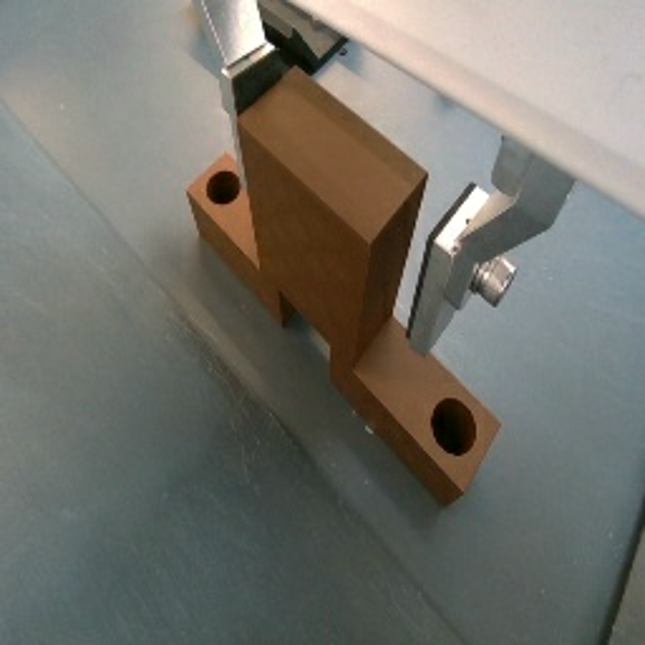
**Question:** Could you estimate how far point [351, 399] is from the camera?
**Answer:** 19.8 cm

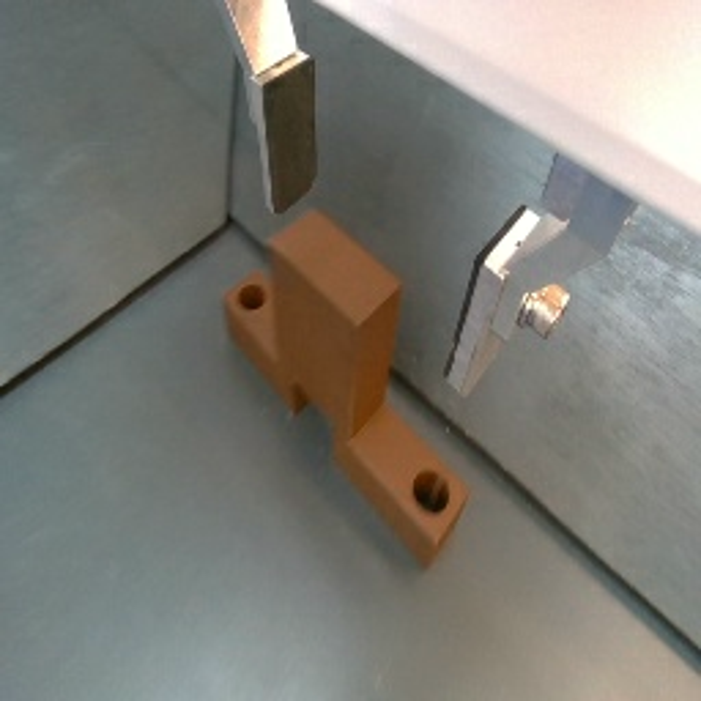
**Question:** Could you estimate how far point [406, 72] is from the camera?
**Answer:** 29.3 cm

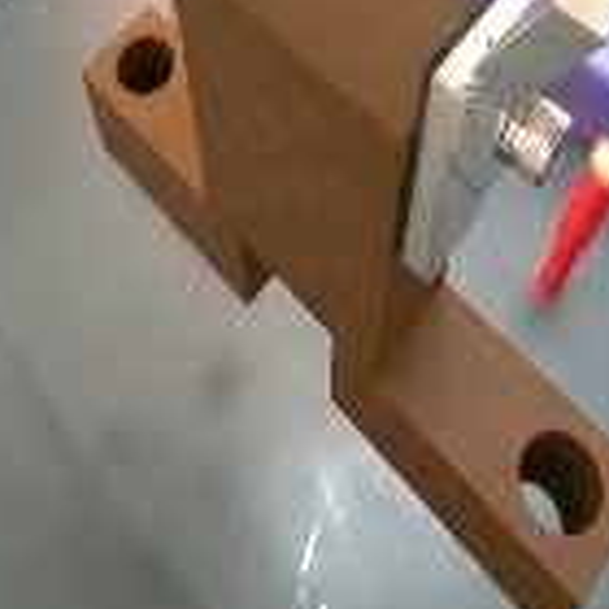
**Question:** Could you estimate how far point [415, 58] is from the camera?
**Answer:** 11.8 cm

